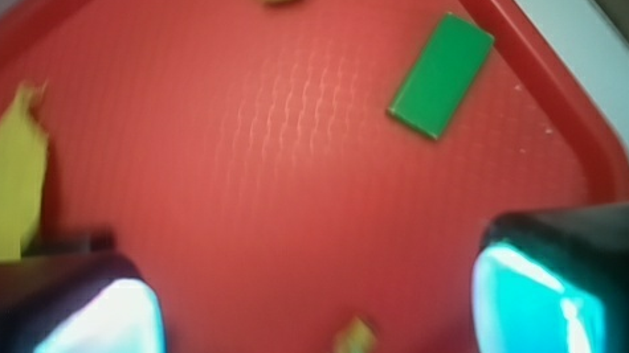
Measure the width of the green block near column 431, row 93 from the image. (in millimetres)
29 millimetres

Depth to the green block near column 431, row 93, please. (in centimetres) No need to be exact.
23 centimetres

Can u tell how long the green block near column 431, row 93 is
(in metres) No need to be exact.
0.06 metres

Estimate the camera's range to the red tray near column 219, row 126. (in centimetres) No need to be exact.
24 centimetres

